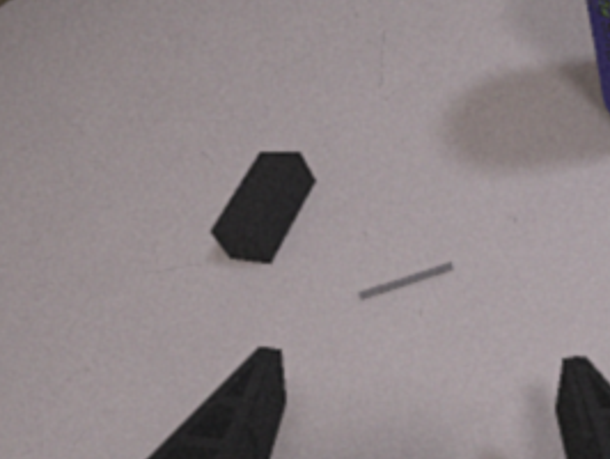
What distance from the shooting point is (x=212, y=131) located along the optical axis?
0.38 metres

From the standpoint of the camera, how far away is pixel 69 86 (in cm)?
51.8

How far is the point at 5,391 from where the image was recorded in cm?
30.7

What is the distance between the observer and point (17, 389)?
305mm

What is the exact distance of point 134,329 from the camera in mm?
300

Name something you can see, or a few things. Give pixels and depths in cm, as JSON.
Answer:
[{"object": "block", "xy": [264, 207], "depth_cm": 28.9}]

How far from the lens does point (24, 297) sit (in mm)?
351

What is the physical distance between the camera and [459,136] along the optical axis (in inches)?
11.70

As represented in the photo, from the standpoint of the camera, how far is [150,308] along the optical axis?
305mm
